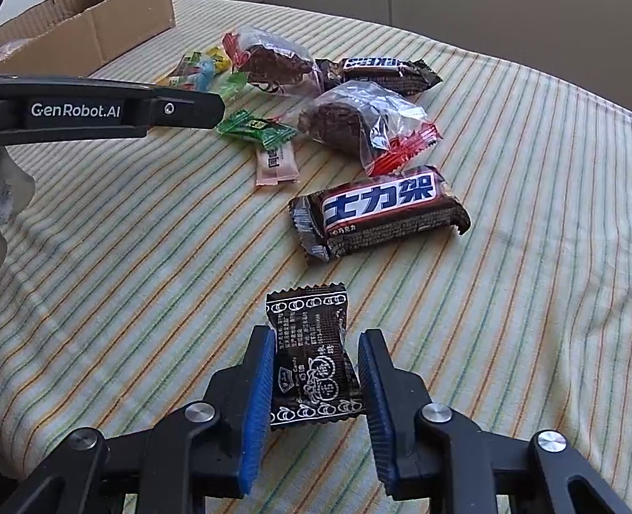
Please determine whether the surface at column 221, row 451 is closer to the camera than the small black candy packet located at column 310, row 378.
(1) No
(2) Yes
2
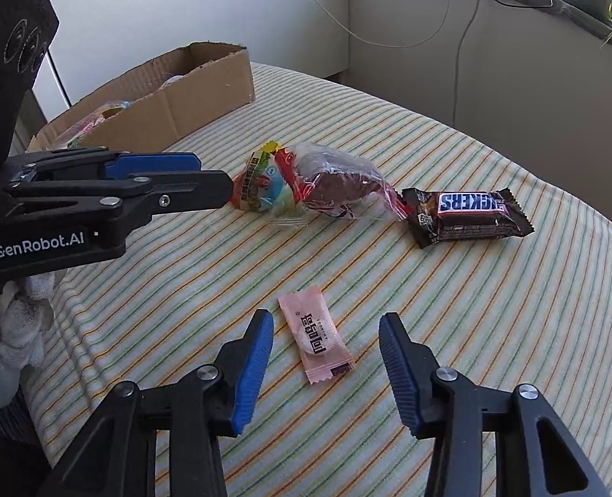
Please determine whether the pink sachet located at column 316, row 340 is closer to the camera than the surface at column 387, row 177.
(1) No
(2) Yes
2
